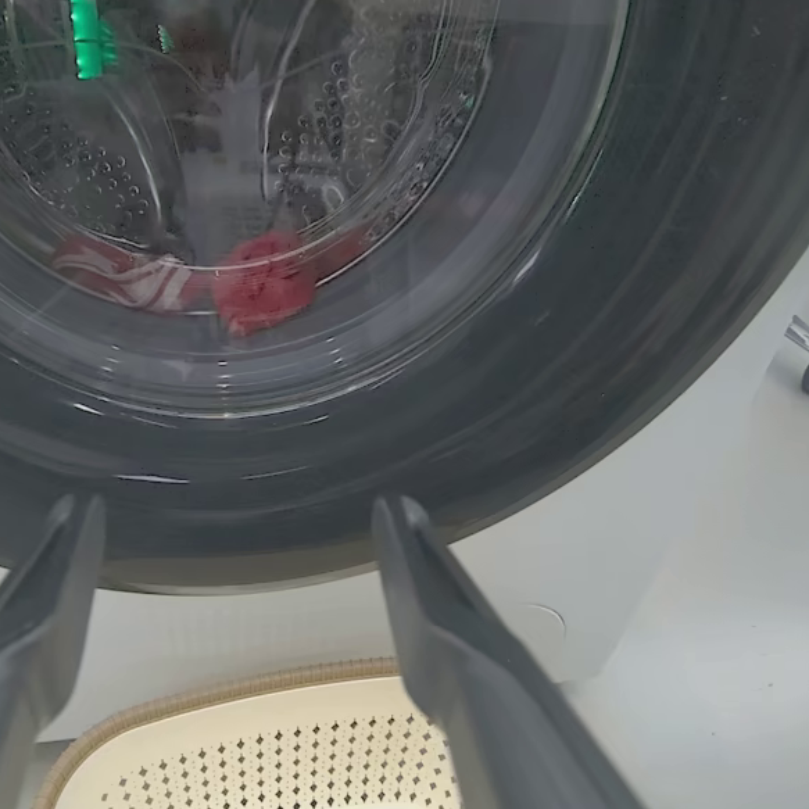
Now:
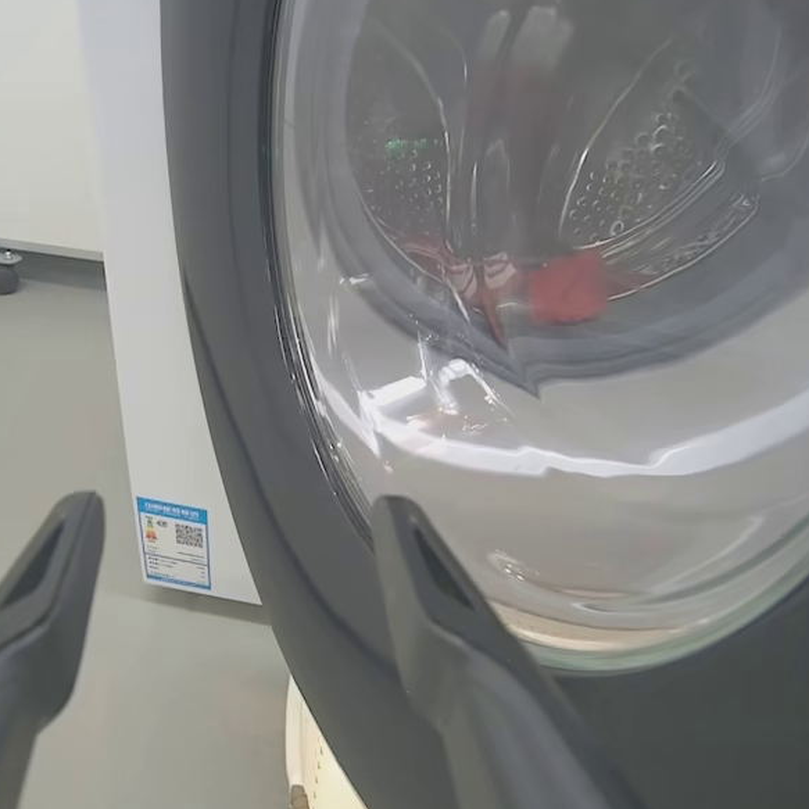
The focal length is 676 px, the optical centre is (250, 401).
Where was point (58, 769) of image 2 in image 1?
out of view
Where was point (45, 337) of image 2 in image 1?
out of view
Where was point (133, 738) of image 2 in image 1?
out of view
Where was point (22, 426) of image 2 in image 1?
out of view
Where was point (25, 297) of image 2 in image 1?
out of view
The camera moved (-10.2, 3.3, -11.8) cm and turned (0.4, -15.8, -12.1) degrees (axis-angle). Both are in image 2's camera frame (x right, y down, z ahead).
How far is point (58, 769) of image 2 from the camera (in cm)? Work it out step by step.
Same point in image 1: out of view, so can't triangulate
Depth ≈ 53.5 cm
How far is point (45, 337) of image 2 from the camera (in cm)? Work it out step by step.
Same point in image 1: out of view, so can't triangulate
Depth ≈ 104.3 cm
